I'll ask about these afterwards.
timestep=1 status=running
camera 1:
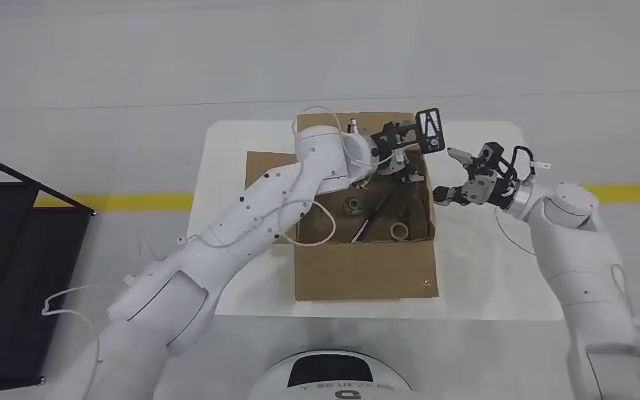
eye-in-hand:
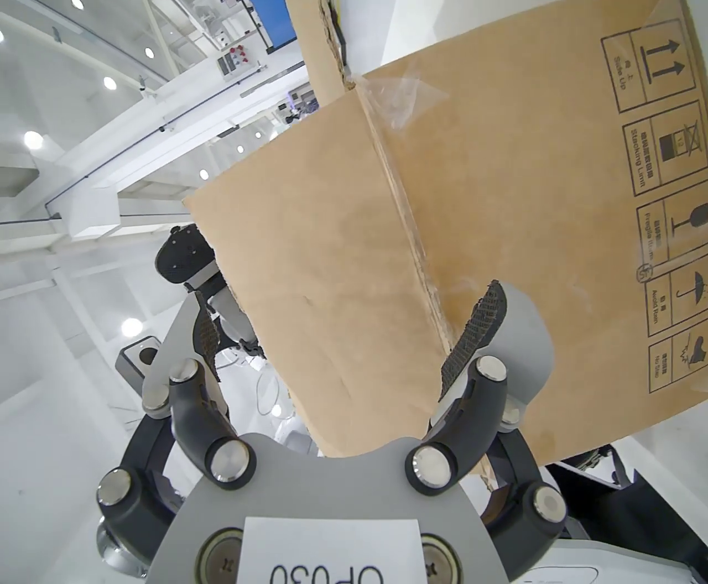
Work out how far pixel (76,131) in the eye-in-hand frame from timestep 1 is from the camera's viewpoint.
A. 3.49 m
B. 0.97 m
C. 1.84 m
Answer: A
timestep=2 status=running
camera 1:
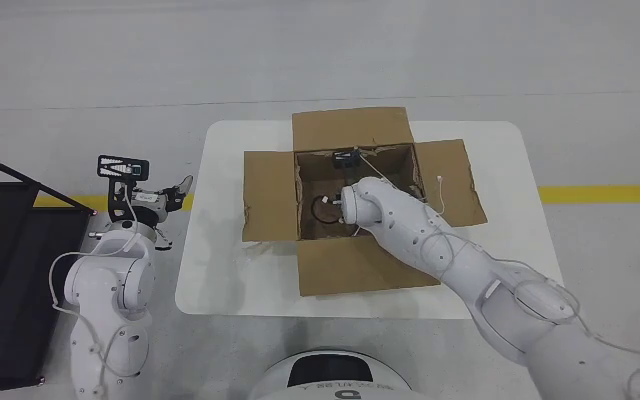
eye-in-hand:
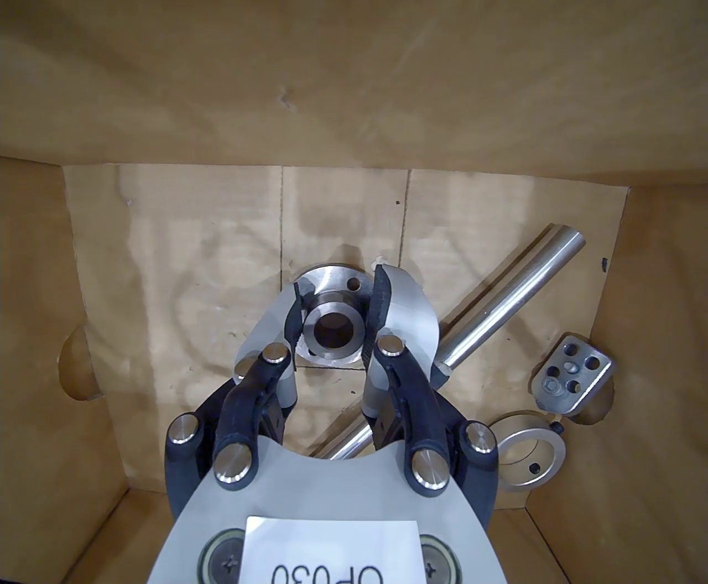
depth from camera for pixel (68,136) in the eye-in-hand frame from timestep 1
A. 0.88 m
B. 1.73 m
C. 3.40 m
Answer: C
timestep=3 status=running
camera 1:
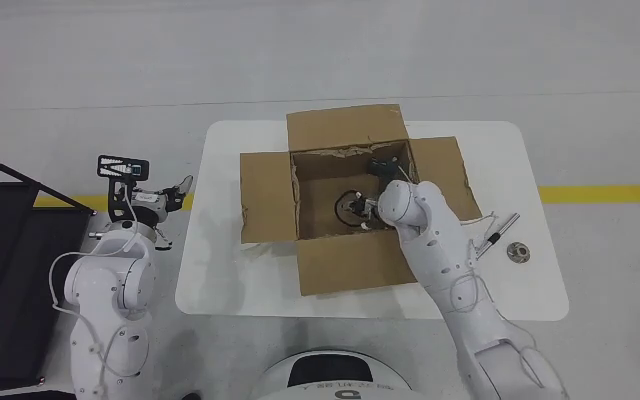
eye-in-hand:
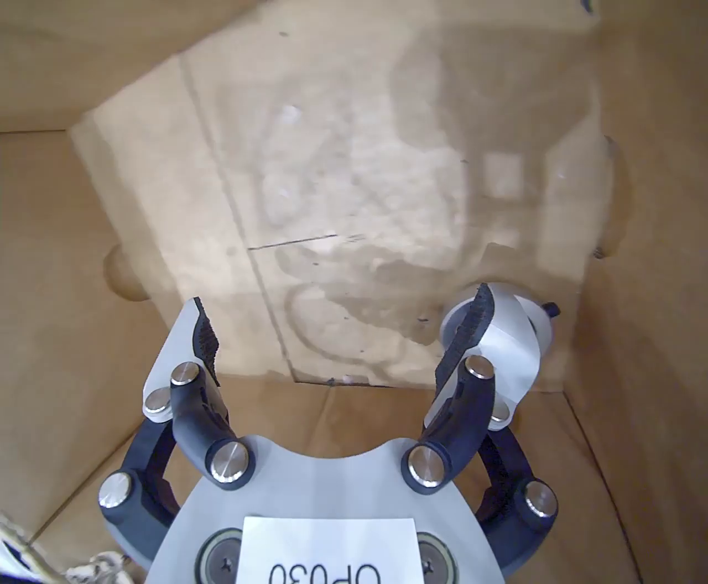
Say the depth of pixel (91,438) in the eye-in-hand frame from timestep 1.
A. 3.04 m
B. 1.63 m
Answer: A
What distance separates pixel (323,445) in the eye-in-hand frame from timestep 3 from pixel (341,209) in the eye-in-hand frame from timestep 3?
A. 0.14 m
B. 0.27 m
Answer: A
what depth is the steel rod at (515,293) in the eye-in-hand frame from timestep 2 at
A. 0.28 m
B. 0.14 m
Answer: B
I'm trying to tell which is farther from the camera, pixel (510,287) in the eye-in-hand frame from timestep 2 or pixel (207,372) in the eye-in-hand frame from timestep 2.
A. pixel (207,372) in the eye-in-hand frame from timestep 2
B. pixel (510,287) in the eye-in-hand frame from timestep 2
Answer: A
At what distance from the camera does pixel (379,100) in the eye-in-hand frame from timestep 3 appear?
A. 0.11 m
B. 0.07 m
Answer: A
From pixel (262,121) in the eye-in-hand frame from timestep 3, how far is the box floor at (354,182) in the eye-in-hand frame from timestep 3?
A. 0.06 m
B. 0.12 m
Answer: A
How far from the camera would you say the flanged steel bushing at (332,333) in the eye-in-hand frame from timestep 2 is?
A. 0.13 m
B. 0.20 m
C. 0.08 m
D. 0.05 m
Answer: A
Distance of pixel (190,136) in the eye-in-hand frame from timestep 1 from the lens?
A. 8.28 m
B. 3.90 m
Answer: B
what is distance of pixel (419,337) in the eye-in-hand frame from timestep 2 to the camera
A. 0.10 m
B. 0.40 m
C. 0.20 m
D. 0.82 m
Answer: A
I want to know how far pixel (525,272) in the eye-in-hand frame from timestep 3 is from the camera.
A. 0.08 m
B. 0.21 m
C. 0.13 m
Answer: C
